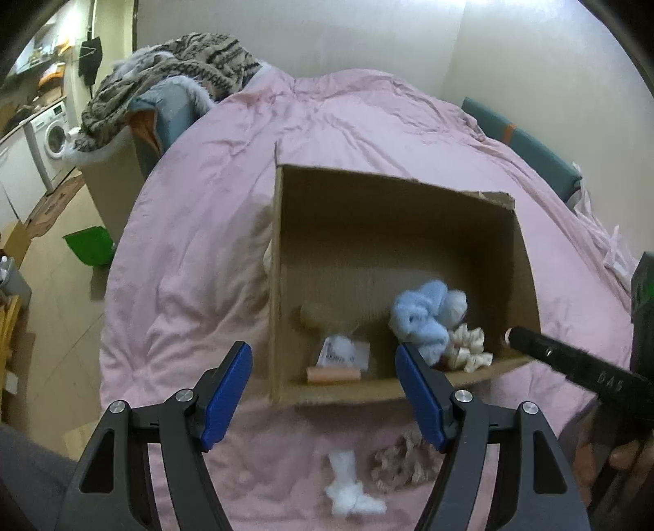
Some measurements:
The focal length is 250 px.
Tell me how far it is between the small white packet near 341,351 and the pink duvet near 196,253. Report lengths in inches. Measured in 3D, the distance from the small white packet near 341,351 to the pink duvet near 196,253 is 8.6 inches.
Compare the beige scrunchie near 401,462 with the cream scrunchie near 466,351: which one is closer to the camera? Comparing how far the beige scrunchie near 401,462 and the cream scrunchie near 466,351 are from the camera, the nearer is the beige scrunchie.
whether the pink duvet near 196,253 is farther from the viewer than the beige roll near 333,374 Yes
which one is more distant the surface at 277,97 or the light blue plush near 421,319 Between the surface at 277,97 and the light blue plush near 421,319, the more distant from the lens is the surface at 277,97.
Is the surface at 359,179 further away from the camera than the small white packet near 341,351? No
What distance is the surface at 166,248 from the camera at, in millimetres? The camera is separated from the surface at 166,248 by 284 millimetres.
